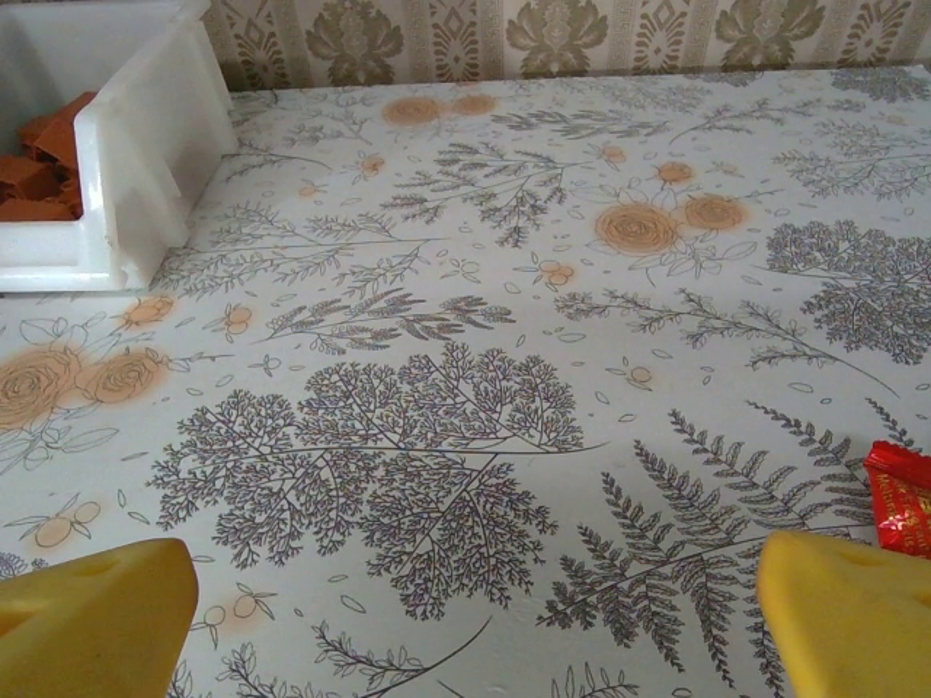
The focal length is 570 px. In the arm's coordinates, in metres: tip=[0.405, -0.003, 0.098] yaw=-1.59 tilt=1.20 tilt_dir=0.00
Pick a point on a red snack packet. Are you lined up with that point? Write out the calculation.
Red snack packet: at (899, 473)
Where the gripper would land if it went straight down: (493, 688)
Error right in the picture ≈ 0.126 m
Error up in the picture ≈ 0.049 m
Picture right, in the arm's axes = (cos(yaw), sin(yaw)) = (cos(-1.59), sin(-1.59)) = (-0.019, -1.000)
Picture up, in the arm's axes = (-sin(yaw), cos(yaw)) = (1.000, -0.019)
Move = error right × picture right + error up × picture up = 0.126 × (-0.019, -1.000) + 0.049 × (1.000, -0.019) = (0.047, -0.127) m
New position = tip + move = (0.405, -0.003) + (0.047, -0.127) = (0.452, -0.130) m
Length of the move = √(0.047² + (-0.127)²) = 0.135 m
Lined up (within 0.02 m)? 0.135 ≥ 0.02, so no
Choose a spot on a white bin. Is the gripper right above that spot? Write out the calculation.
White bin: at (153, 134)
Where the gripper would land if it went straight down: (493, 688)
Error right in the picture ≈ -0.147 m
Error up in the picture ≈ 0.217 m
Picture right, in the arm's axes = (cos(yaw), sin(yaw)) = (cos(-1.59), sin(-1.59)) = (-0.019, -1.000)
Picture up, in the arm's axes = (-sin(yaw), cos(yaw)) = (1.000, -0.019)
Move = error right × picture right + error up × picture up = -0.147 × (-0.019, -1.000) + 0.217 × (1.000, -0.019) = (0.220, 0.143) m
New position = tip + move = (0.405, -0.003) + (0.220, 0.143) = (0.625, 0.140) m
Length of the move = √(0.220² + 0.143²) = 0.262 m
Lined up (within 0.02 m)? 0.262 ≥ 0.02, so no
